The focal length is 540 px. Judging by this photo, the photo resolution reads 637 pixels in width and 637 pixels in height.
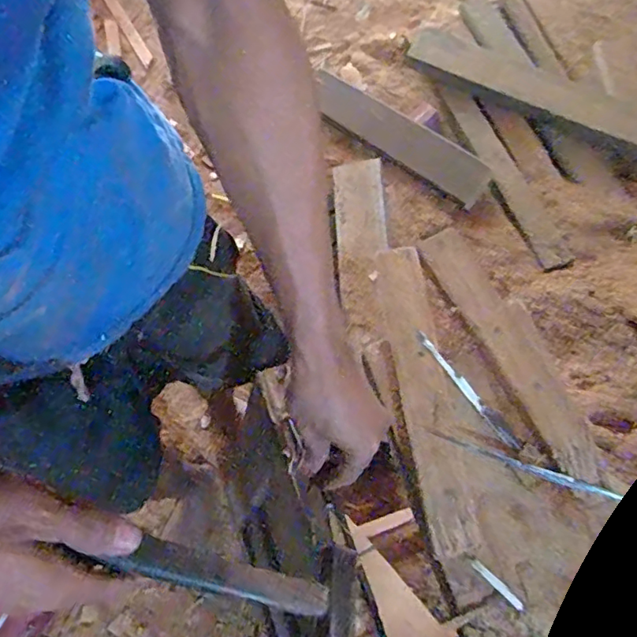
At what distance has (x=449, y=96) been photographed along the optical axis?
58.39 inches

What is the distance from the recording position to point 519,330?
0.44 meters

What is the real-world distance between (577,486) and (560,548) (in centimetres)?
4.8

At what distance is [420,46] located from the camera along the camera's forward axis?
1540mm

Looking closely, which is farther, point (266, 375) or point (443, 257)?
point (266, 375)

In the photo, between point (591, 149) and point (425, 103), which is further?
point (425, 103)

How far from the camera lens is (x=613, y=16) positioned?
166.2 centimetres

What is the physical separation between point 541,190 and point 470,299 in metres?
1.07

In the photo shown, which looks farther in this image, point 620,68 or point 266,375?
point 620,68

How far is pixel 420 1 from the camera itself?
169.6 centimetres

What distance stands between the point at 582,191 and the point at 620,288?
1.095 ft

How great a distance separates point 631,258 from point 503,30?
806 mm

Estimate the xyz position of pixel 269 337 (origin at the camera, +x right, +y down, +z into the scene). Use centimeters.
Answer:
(-4.7, 1.8, 51.7)

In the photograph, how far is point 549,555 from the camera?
0.41 m

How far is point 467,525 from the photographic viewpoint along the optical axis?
0.39 metres

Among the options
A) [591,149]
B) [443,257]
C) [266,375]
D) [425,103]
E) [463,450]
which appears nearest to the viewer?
[463,450]

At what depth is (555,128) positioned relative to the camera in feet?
4.53

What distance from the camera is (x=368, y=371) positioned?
1.479ft

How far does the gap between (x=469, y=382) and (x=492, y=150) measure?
114.6 cm

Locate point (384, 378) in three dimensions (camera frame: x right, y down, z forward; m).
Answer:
(0.055, 0.050, 0.446)

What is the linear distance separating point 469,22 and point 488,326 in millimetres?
1489

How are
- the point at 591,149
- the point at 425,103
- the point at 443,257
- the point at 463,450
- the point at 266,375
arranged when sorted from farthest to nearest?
1. the point at 425,103
2. the point at 591,149
3. the point at 266,375
4. the point at 443,257
5. the point at 463,450

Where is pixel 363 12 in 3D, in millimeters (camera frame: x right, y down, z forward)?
(139, -957, 1676)
